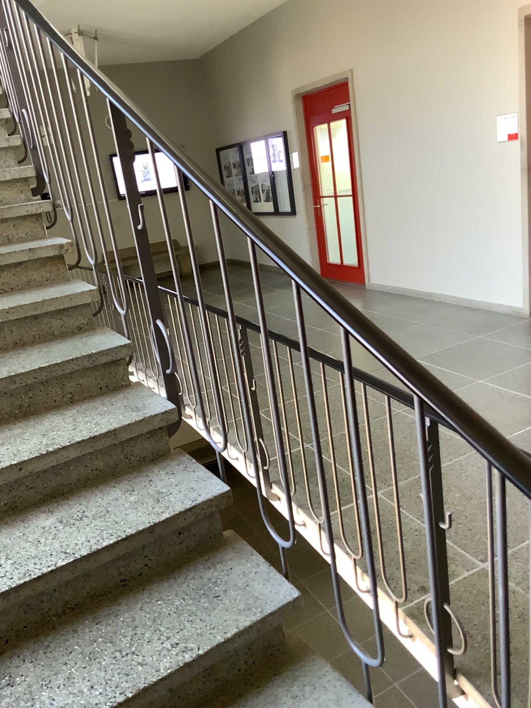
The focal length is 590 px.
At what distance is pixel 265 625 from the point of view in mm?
1404

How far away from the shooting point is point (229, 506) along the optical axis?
1619 millimetres

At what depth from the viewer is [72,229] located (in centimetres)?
245

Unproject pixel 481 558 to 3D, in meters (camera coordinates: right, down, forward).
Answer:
(0.58, 0.57, 1.57)

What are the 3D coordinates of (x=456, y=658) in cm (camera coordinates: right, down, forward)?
(60, 98, 184)

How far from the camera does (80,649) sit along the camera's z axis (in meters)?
1.31

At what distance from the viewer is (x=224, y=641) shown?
1.31m

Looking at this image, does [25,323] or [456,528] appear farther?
[25,323]

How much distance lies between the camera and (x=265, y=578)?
146 cm

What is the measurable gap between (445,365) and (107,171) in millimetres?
3139

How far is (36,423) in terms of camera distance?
183 cm

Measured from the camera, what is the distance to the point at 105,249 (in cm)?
207

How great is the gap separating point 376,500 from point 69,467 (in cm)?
103

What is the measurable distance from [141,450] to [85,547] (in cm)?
41

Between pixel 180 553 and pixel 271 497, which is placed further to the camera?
pixel 271 497

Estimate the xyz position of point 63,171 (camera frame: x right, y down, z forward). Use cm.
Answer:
(-80, -70, 235)

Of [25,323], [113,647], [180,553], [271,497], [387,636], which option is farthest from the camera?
[271,497]

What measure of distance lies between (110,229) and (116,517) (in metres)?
0.95

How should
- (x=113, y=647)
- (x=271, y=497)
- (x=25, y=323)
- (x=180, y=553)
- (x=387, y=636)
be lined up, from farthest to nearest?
(x=271, y=497) → (x=387, y=636) → (x=25, y=323) → (x=180, y=553) → (x=113, y=647)

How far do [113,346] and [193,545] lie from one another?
741 mm

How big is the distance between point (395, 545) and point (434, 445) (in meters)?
0.54

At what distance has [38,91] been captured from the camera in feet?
7.45

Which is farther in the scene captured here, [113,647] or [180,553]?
[180,553]
